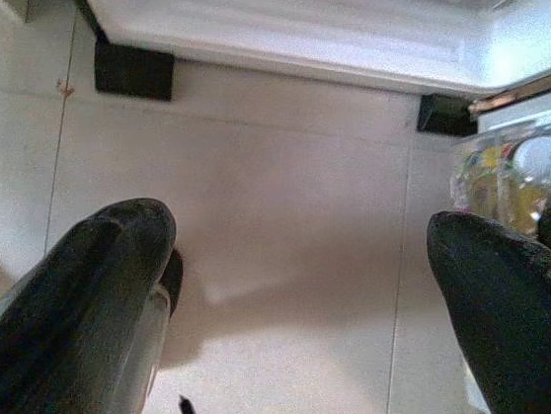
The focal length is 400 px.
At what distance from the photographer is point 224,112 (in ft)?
2.07

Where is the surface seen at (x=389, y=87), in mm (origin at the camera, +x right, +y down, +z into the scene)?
(193, -203, 675)

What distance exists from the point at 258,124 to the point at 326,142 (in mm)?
118

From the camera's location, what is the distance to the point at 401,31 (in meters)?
0.59

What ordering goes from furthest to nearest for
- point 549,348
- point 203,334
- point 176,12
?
point 203,334, point 176,12, point 549,348

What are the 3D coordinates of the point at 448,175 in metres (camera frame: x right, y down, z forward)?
(0.303, -0.056, 0.706)

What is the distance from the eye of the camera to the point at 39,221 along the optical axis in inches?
23.29

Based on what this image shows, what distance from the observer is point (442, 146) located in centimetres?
69.9

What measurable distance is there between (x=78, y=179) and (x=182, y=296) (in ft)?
0.79

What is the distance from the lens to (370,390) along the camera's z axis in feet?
2.28

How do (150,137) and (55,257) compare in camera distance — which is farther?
(150,137)

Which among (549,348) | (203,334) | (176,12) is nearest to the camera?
(549,348)

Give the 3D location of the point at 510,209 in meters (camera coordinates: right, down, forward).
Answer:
(0.374, 0.004, 0.647)

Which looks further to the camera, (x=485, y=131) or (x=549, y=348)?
(x=485, y=131)

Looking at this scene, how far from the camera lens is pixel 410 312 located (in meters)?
0.70

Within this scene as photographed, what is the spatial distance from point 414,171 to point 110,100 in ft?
1.68

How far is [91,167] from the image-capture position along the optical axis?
60.0 centimetres

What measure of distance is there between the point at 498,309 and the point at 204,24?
1.830ft

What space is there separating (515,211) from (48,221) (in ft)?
2.35

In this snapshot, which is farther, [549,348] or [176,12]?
[176,12]

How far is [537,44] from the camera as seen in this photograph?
59.2cm

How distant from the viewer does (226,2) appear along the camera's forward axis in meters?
0.54

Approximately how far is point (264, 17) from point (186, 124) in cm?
19.9
